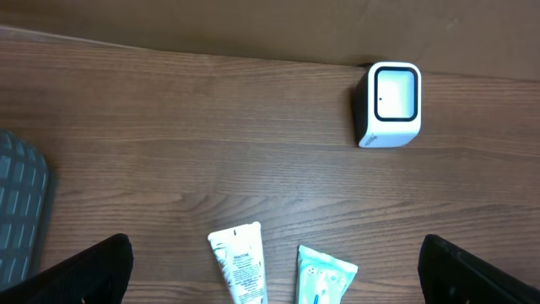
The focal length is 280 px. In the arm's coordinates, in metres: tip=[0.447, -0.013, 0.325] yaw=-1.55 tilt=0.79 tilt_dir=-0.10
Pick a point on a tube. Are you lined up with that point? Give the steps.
Tube: pixel (234, 241)
Going straight down, the gripper lands at: (241, 246)
Offset right in the picture ≈ -0.010 m
Offset up in the picture ≈ 0.006 m
Picture right, in the arm's axes = (cos(yaw), sin(yaw)) = (cos(-1.55), sin(-1.55)) = (0.021, -1.000)
Picture up, in the arm's axes = (-sin(yaw), cos(yaw)) = (1.000, 0.021)
Move = offset right * picture right + offset up * picture up = -0.010 * (0.021, -1.000) + 0.006 * (1.000, 0.021) = (0.006, 0.010) m
Goal = tip + move = (0.447, -0.013) + (0.006, 0.010) = (0.453, -0.003) m
Distance to move = sqrt(0.006^2 + 0.010^2) = 0.012 m
Lined up (within 0.02 m)? 0.012 < 0.02, so yes
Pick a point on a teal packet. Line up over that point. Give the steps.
Teal packet: pixel (326, 274)
Going straight down, the gripper lands at: (241, 246)
Offset right in the picture ≈ 0.122 m
Offset up in the picture ≈ -0.036 m
Picture right, in the arm's axes = (cos(yaw), sin(yaw)) = (cos(-1.55), sin(-1.55)) = (0.021, -1.000)
Picture up, in the arm's axes = (-sin(yaw), cos(yaw)) = (1.000, 0.021)
Move = offset right * picture right + offset up * picture up = 0.122 * (0.021, -1.000) + (-0.036) * (1.000, 0.021) = (-0.033, -0.123) m
Goal = tip + move = (0.447, -0.013) + (-0.033, -0.123) = (0.414, -0.136) m
Distance to move = sqrt((-0.033)^2 + (-0.123)^2) = 0.127 m
Lined up before moving (within 0.02 m)? 0.127 >= 0.02, so no
